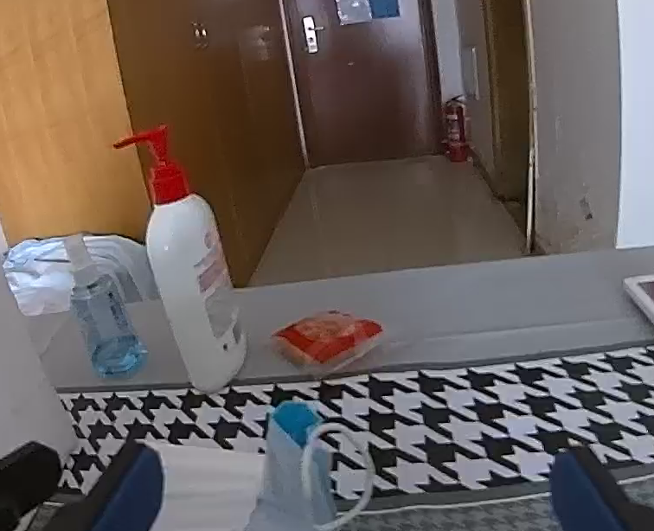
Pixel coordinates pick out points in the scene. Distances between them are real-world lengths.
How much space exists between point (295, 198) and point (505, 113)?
139.8cm

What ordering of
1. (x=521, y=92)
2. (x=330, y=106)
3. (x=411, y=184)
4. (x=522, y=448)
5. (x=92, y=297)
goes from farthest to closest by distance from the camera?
(x=330, y=106), (x=411, y=184), (x=521, y=92), (x=92, y=297), (x=522, y=448)

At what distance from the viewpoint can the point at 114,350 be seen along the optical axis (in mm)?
431

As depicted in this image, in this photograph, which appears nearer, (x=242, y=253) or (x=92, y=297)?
(x=92, y=297)

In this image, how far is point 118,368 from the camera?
0.43 m

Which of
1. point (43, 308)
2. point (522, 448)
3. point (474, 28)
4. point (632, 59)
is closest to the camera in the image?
point (522, 448)

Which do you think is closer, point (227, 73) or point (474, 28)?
point (227, 73)

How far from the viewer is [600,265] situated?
1.577 feet

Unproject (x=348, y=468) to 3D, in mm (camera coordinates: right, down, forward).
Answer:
(12, 123, 306)

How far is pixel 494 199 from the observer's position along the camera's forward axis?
111.55 inches

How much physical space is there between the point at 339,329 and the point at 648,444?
236 mm

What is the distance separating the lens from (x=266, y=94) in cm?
296.3

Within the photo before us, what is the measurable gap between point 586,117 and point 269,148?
1.89 meters

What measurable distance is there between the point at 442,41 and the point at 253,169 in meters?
1.84

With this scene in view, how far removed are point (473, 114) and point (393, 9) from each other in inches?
38.10

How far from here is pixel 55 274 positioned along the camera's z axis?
133.9cm

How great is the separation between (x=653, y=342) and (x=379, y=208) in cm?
260.0

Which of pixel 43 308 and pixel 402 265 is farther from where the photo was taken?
pixel 402 265

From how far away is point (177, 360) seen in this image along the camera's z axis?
44.9 centimetres

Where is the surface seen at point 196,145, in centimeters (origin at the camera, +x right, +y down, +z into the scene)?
(-47.2, -43.7, 185.3)

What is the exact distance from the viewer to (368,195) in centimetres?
316.4

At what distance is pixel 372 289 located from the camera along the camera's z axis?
0.51m

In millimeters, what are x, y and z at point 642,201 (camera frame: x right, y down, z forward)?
(812, -180, 1195)
